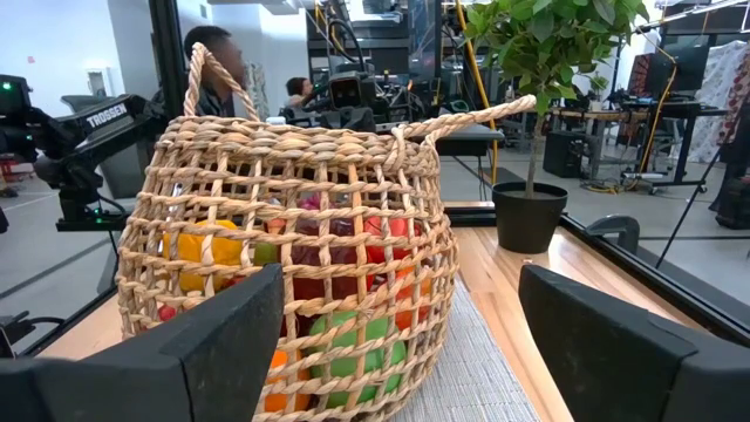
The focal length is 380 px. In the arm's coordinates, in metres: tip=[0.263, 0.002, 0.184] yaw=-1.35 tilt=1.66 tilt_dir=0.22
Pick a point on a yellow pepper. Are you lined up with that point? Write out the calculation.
Yellow pepper: pixel (225, 246)
Spot straight below the gripper: below the image
Gap right in the image ≈ -0.109 m
Gap up in the image ≈ 0.136 m
Image right, in the arm's axes = (cos(yaw), sin(yaw)) = (cos(-1.35), sin(-1.35)) = (0.219, -0.976)
Image up, in the arm's axes = (-sin(yaw), cos(yaw)) = (0.976, 0.219)
Move = gap right · image right + gap up · image up = -0.109 · (0.219, -0.976) + 0.136 · (0.976, 0.219) = (0.109, 0.136) m
Target = tip + move = (0.263, 0.002) + (0.109, 0.136) = (0.372, 0.138) m
Distance to move = √(0.109² + 0.136²) = 0.174 m
Lined up (within 0.02 m)? 0.174 ≥ 0.02, so no
